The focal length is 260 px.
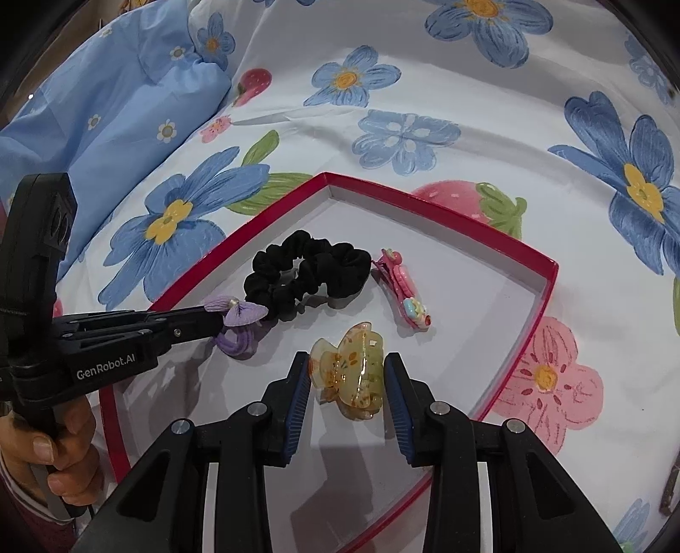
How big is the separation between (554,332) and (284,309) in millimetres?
168

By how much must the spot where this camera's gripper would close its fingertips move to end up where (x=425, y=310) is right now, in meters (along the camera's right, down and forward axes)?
(0.042, -0.026, 0.008)

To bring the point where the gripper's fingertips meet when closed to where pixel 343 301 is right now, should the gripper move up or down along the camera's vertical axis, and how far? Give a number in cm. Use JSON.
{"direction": "up", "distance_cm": 3.1}

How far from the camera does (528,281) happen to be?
0.14m

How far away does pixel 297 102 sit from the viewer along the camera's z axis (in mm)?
323

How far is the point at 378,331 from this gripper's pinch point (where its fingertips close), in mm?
29

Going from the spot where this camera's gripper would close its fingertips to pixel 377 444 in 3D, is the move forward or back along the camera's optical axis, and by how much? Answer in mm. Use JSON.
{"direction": "back", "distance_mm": 19}

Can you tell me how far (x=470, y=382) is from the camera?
11.7cm

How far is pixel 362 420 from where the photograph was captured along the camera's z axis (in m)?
0.12

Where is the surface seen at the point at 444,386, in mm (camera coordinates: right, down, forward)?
(50, 48, 120)

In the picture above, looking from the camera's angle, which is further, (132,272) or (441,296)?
(132,272)

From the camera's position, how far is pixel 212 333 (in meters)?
0.16

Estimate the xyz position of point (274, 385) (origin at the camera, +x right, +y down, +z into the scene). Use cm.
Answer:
(-2.7, 3.6, 9.3)

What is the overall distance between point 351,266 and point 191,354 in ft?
0.43

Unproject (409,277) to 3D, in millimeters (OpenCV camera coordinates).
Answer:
(38, -9, 152)

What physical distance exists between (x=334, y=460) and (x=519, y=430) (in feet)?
0.28

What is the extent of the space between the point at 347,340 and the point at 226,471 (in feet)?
0.27

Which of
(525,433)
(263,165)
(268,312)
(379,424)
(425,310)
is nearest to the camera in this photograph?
(525,433)

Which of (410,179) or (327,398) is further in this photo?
(410,179)

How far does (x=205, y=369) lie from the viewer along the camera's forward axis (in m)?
0.16

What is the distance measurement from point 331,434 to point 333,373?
3.3 cm

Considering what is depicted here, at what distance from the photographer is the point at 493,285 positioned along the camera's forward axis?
14.5 centimetres

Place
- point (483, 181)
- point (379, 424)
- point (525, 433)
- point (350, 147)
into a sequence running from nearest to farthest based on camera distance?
point (525, 433), point (379, 424), point (483, 181), point (350, 147)

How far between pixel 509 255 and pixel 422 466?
13.3 centimetres

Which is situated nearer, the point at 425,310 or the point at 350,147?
the point at 425,310

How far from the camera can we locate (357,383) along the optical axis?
11.2cm

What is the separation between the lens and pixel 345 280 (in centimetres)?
15.9
